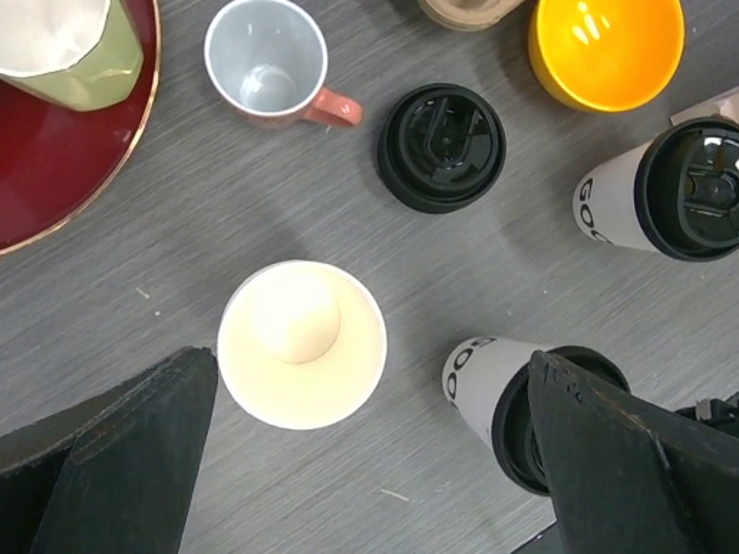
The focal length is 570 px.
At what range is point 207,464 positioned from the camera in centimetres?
41.6

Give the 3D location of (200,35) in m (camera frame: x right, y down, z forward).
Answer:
(-0.119, -0.171, 0.402)

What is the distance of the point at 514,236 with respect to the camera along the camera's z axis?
1.457ft

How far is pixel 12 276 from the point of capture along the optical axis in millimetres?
391

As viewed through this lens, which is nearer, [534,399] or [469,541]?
[534,399]

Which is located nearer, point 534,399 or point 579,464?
point 579,464

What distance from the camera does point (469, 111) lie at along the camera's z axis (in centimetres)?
39.0

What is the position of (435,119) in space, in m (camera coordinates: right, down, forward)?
(0.046, -0.108, 0.388)

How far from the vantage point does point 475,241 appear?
44.0cm

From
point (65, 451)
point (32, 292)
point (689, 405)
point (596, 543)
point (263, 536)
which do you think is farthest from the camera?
point (689, 405)

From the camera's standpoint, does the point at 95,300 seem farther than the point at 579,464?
Yes

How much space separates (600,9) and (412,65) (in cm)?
14.5

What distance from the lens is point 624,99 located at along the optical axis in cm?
39.9

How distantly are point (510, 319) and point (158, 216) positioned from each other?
276 millimetres

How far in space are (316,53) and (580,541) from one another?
303 millimetres

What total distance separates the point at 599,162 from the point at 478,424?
242mm

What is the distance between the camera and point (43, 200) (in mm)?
384

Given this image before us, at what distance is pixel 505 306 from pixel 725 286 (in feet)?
0.661

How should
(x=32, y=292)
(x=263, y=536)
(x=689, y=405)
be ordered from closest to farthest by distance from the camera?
(x=32, y=292), (x=263, y=536), (x=689, y=405)

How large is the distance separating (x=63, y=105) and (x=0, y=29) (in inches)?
2.21

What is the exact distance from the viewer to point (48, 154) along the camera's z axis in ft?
1.261

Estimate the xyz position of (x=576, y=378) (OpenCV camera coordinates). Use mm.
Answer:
(43, 21, 115)

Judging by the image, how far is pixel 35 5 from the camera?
0.978 ft
